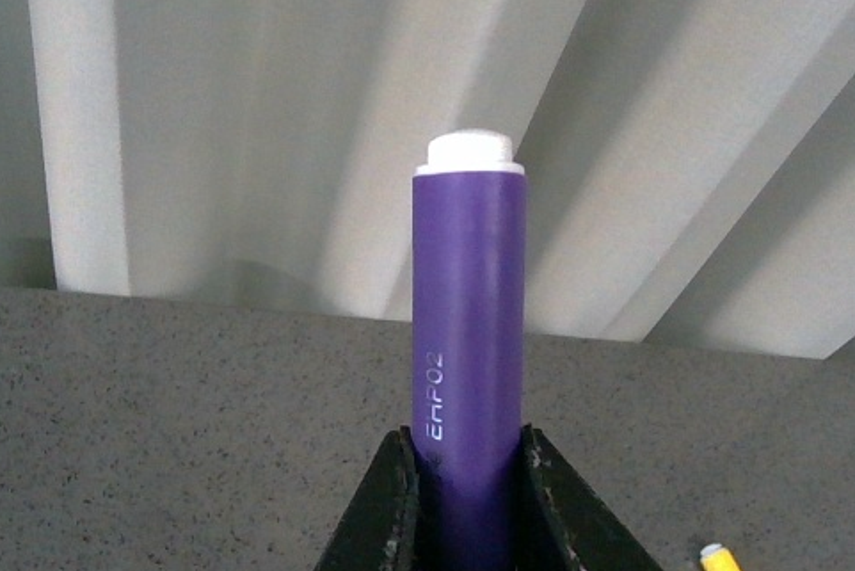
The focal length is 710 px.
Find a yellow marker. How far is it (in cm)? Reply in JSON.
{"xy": [719, 564], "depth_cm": 38.5}
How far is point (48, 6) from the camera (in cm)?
28.3
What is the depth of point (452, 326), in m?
0.09
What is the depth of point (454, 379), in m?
0.09
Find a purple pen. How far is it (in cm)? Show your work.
Position in the image: (470, 193)
Endpoints: (413, 426), (520, 429)
Apparent size = √((520 - 413)² + (429 - 426)²) = 107 px
True size ≈ 1.4 cm
Distance = focal length × true size / apparent size = 710 × 1.4 / 107 = 9.3 cm
